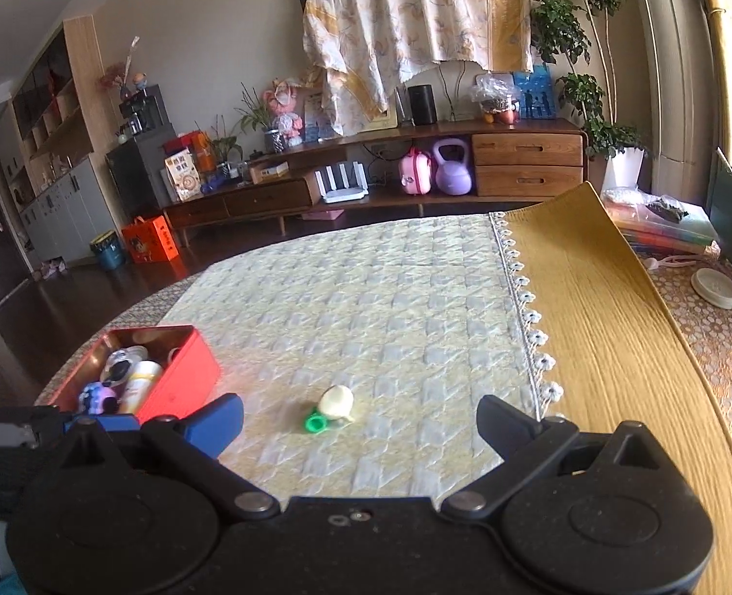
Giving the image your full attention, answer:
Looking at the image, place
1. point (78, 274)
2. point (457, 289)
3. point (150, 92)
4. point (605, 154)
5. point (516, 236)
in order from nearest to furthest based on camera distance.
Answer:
1. point (457, 289)
2. point (516, 236)
3. point (605, 154)
4. point (150, 92)
5. point (78, 274)

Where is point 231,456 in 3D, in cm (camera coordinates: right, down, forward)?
(-11.7, 13.8, 27.8)

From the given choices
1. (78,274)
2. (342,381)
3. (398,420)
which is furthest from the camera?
(78,274)

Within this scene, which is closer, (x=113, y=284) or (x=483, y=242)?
(x=483, y=242)

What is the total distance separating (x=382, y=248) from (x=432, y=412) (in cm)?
31.7

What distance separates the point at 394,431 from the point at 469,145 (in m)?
1.48

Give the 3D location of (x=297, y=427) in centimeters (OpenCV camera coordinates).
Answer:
(-5.9, 11.3, 29.6)

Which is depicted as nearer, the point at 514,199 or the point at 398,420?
the point at 398,420

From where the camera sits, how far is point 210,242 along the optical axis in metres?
2.24

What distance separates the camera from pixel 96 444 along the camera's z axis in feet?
0.21

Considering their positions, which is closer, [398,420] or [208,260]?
[398,420]

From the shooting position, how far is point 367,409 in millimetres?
301

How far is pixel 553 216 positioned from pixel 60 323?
2.88 m

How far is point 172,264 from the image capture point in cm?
212.9

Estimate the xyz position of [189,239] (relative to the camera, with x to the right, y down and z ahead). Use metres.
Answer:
(-1.272, -0.426, 2.375)

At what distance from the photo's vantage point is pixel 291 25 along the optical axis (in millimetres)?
1550

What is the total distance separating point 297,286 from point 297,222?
5.629 feet

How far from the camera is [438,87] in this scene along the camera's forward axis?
1.61 meters

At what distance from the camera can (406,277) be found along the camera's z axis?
46.7cm

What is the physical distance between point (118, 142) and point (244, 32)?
1444 millimetres

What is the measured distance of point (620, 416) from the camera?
228 mm

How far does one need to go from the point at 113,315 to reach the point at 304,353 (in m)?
2.00

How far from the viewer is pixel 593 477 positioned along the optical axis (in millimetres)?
55
